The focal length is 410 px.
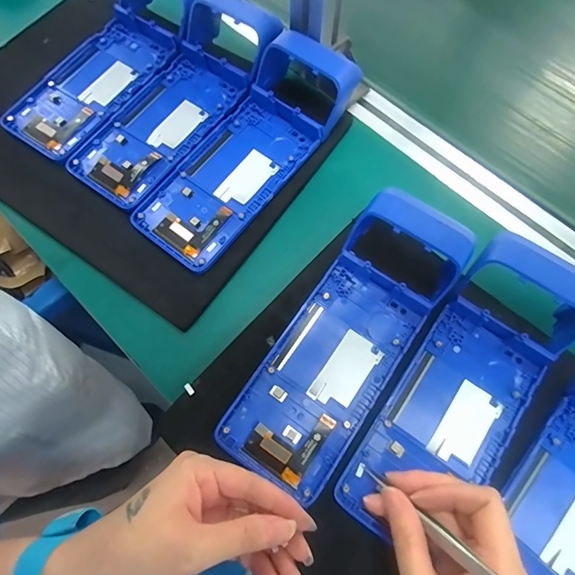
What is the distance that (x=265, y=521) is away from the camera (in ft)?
0.77

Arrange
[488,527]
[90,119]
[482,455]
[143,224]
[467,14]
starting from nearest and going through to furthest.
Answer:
[488,527], [482,455], [143,224], [90,119], [467,14]

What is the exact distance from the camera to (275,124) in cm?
36.9

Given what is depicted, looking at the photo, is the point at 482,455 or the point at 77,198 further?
the point at 77,198

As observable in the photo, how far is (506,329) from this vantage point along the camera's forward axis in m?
0.29

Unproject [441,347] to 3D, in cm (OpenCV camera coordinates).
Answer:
(11.2, 4.4, 29.8)

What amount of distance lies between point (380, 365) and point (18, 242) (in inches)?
21.91

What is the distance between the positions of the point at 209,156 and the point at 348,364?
215 mm

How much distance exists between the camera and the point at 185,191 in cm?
34.2

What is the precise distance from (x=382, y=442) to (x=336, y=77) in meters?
0.29

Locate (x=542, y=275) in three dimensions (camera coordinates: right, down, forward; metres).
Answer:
(0.175, -0.008, 0.279)

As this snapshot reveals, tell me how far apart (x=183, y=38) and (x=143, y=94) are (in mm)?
68

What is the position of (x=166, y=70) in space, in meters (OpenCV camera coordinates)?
(-0.117, -0.211, 0.393)

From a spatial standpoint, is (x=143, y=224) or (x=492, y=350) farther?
(x=143, y=224)

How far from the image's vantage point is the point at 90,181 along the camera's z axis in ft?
1.16

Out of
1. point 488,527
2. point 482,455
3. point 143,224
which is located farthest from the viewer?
point 143,224

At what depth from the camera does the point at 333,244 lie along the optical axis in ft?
1.11

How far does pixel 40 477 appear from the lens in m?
0.43

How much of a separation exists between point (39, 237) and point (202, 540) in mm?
278

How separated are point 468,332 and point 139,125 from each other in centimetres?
33.5

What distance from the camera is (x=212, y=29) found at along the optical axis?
407 mm

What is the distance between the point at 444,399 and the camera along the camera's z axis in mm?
289

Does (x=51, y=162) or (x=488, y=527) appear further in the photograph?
(x=51, y=162)
